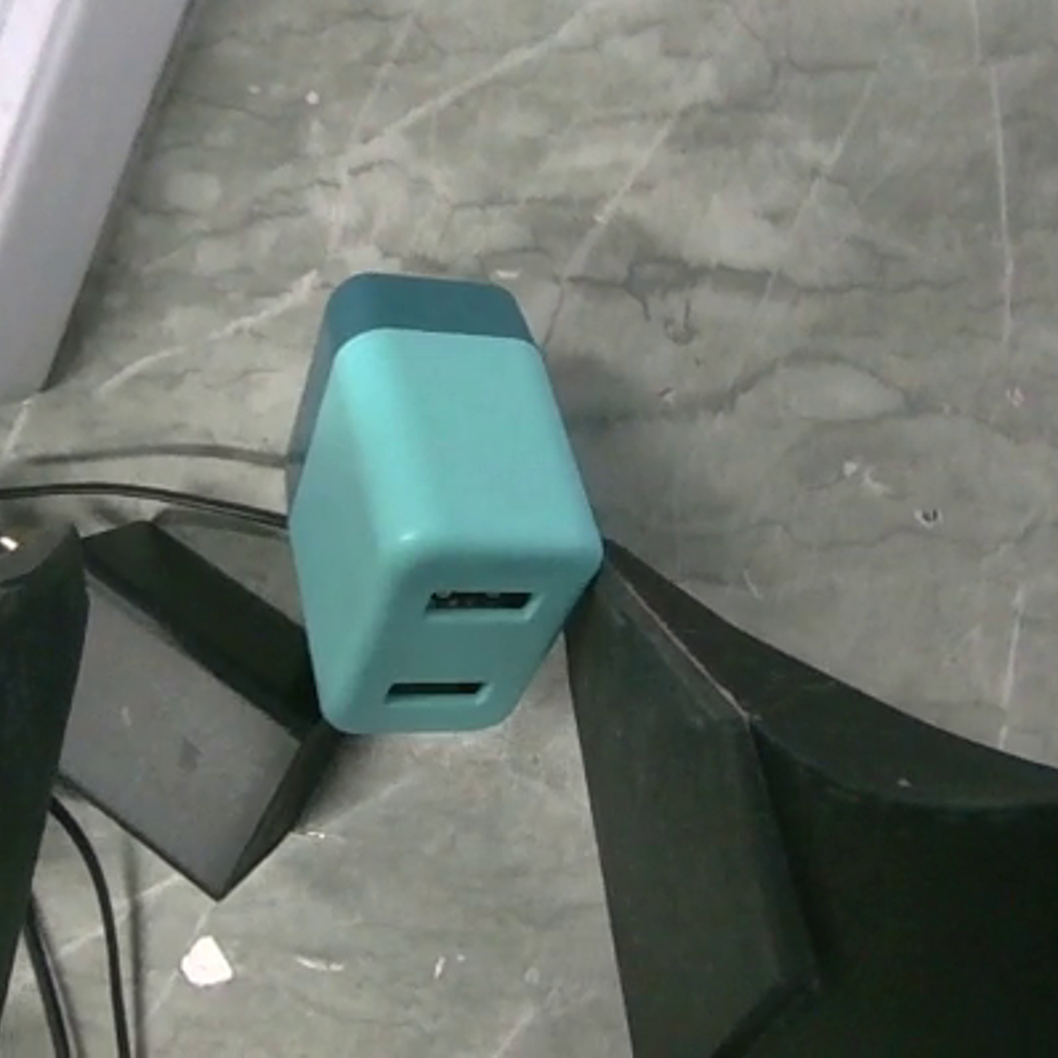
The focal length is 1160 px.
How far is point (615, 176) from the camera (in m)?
0.17
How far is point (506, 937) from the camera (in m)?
0.18
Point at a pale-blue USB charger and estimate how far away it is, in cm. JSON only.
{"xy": [439, 514], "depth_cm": 12.3}
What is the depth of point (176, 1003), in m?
0.20
